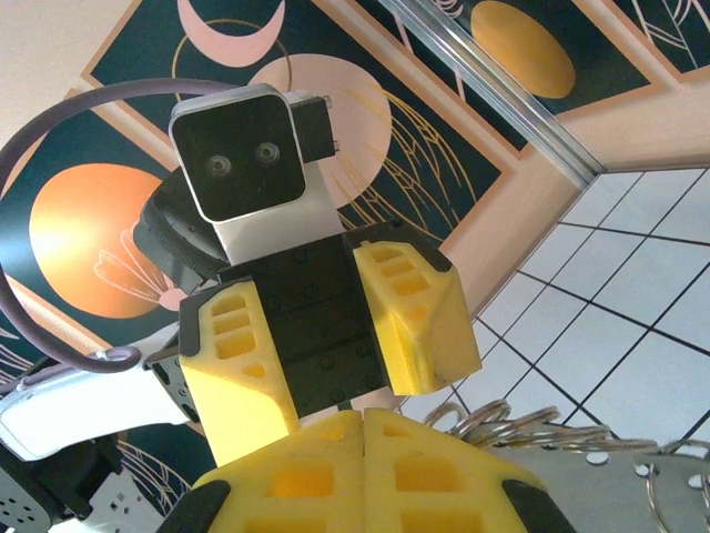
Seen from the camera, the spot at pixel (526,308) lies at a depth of 62.0 cm.
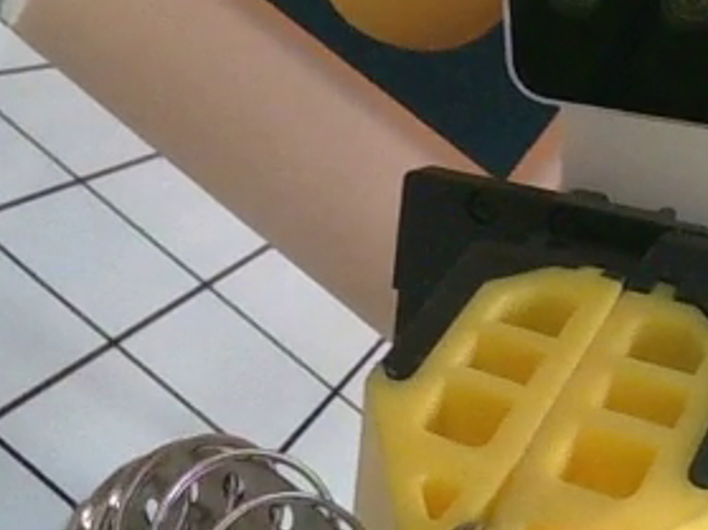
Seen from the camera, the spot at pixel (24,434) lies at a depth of 43.6 cm.
